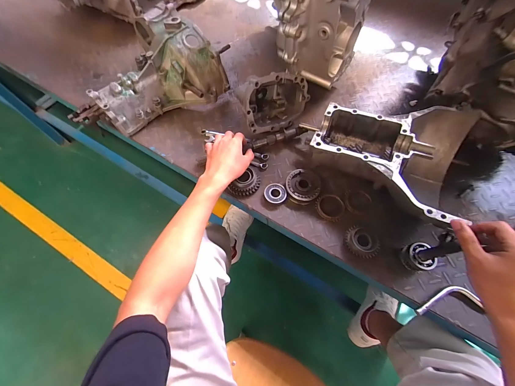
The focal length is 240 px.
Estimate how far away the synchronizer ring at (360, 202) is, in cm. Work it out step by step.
Endpoints: (344, 202), (372, 202)
Physical size ≈ 6.1 cm
Size in the image = 372 − 344 = 28 px
Depth = focal length × physical size ÷ size in the image = 240 × 6.1 ÷ 28 = 52.3 cm
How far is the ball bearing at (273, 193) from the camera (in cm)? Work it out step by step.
Endpoints: (263, 193), (287, 193)
Physical size ≈ 5.2 cm
Size in the image = 287 − 263 = 24 px
Depth = focal length × physical size ÷ size in the image = 240 × 5.2 ÷ 24 = 52.0 cm
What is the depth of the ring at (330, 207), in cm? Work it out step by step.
Endpoints: (315, 207), (345, 207)
Physical size ≈ 6.6 cm
Size in the image = 345 − 315 = 30 px
Depth = focal length × physical size ÷ size in the image = 240 × 6.6 ÷ 30 = 52.8 cm
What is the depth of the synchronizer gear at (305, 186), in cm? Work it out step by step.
Endpoints: (285, 186), (321, 186)
Physical size ≈ 8.1 cm
Size in the image = 321 − 285 = 36 px
Depth = focal length × physical size ÷ size in the image = 240 × 8.1 ÷ 36 = 54.0 cm
